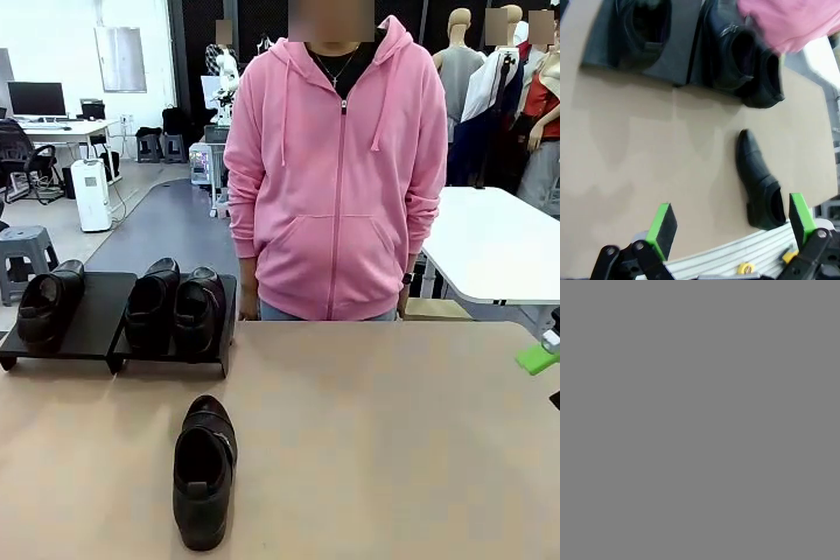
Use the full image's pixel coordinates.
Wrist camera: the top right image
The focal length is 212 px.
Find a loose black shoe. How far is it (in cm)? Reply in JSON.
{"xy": [760, 187], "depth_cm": 50.2}
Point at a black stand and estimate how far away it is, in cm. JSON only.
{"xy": [600, 49], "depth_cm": 29.0}
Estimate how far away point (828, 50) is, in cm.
139.1
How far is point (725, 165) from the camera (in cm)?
52.8
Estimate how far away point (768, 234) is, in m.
0.803
